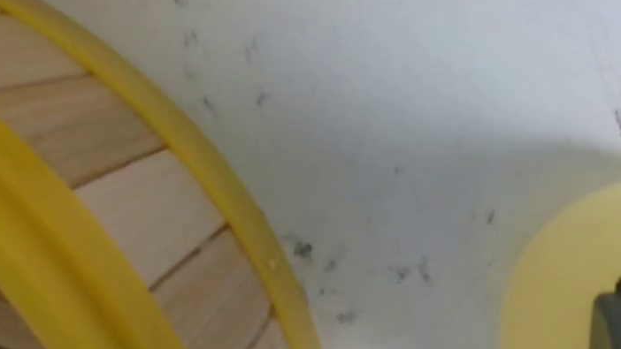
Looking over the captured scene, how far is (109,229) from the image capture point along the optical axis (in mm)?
114

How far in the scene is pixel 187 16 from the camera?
0.16m

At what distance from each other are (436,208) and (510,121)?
2.2 centimetres

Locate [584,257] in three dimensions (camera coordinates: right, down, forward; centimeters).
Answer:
(4.3, 1.3, 12.3)

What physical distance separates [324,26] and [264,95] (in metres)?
0.02

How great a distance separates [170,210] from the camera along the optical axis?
13.3 centimetres

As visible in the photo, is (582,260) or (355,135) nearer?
(582,260)

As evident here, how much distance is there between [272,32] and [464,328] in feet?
0.23

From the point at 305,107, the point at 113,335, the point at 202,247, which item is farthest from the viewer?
the point at 305,107

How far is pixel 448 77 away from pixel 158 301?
68mm

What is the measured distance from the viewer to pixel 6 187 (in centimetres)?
10.5

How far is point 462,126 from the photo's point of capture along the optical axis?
0.15m

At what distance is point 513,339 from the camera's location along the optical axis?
0.428ft

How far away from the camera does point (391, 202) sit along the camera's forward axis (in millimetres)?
156

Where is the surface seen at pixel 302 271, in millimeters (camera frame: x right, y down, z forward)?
(-2, 20, 162)

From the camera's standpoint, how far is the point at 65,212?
10.9cm

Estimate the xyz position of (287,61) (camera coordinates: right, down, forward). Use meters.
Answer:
(-0.004, -0.022, 0.155)

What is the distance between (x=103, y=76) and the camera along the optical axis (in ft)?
0.49

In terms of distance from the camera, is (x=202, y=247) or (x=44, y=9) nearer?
(x=202, y=247)

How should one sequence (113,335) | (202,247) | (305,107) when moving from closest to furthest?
1. (113,335)
2. (202,247)
3. (305,107)

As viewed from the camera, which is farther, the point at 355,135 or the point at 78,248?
the point at 355,135

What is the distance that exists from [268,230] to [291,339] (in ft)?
0.07

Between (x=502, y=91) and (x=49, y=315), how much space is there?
8.8 centimetres
